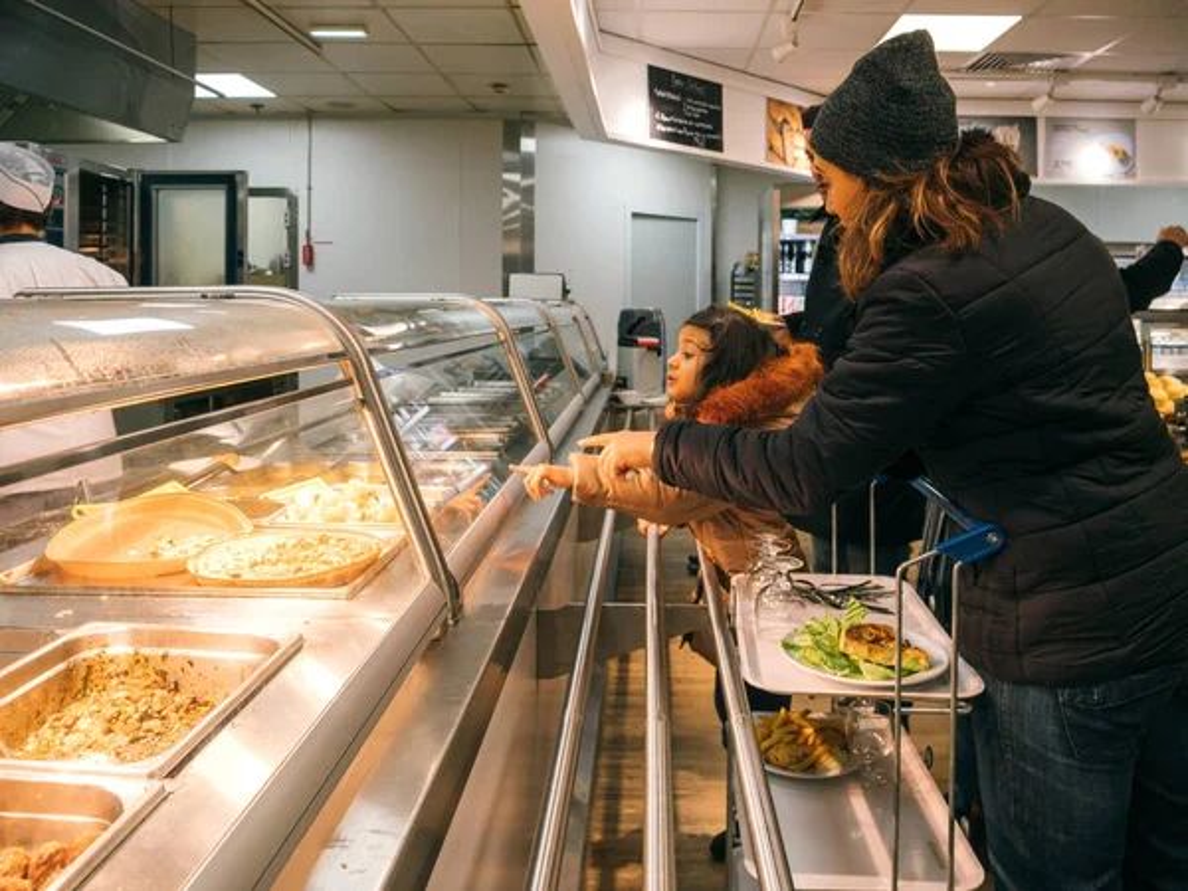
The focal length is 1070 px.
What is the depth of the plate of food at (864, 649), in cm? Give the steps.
Opposite edges: (798, 625), (945, 673)
True size ≈ 25.4 cm
Size in the image = √((945 - 798)² + (673 - 625)²) = 155 px
Depth = focal length × true size / size in the image = 1070 × 25.4 / 155 = 175.3 cm
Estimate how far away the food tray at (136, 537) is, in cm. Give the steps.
Opposite edges: (47, 560), (246, 516)
True size ≈ 39.1 cm
Size in the image = √((246 - 47)² + (560 - 516)²) = 204 px
Depth = focal length × true size / size in the image = 1070 × 39.1 / 204 = 205.1 cm
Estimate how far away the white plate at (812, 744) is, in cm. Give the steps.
Opposite edges: (757, 744), (850, 744)
True size ≈ 18.0 cm
Size in the image = 850 - 757 = 93 px
Depth = focal length × true size / size in the image = 1070 × 18.0 / 93 = 207.1 cm
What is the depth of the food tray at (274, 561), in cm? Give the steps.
Opposite edges: (190, 558), (380, 557)
True size ≈ 33.3 cm
Size in the image = √((380 - 190)² + (558 - 557)²) = 190 px
Depth = focal length × true size / size in the image = 1070 × 33.3 / 190 = 187.5 cm
